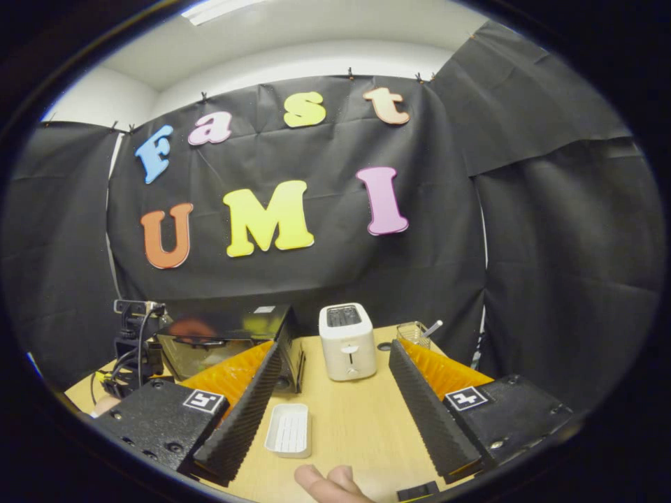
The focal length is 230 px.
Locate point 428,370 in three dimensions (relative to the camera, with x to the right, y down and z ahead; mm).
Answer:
(49, 70, 95)

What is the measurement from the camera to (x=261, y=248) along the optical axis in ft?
2.823

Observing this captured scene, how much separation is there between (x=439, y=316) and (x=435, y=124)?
3.322 ft

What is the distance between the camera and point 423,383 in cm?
8.1

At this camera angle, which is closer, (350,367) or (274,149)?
(350,367)

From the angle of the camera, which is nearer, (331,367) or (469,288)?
(331,367)

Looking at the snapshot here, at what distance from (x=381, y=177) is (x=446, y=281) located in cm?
56.1

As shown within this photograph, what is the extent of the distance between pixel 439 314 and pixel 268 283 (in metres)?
0.744

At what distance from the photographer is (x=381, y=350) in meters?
0.621

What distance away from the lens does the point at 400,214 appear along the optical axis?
2.832 ft

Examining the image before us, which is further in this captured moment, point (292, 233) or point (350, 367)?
point (292, 233)

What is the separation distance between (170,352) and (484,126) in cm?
137.9

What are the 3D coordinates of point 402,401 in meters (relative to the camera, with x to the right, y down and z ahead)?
(0.142, 0.349, 0.351)

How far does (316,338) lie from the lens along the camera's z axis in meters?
0.768

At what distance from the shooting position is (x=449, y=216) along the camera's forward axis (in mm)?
864

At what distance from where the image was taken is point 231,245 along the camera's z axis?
0.853m

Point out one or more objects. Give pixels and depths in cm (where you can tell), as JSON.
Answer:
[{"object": "oven", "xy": [232, 343], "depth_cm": 38.4}, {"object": "utensil", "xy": [435, 327], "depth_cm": 47.2}, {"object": "white toaster", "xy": [349, 341], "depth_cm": 45.0}, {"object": "empty white tray", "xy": [290, 430]}]

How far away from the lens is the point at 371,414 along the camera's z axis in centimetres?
32.2
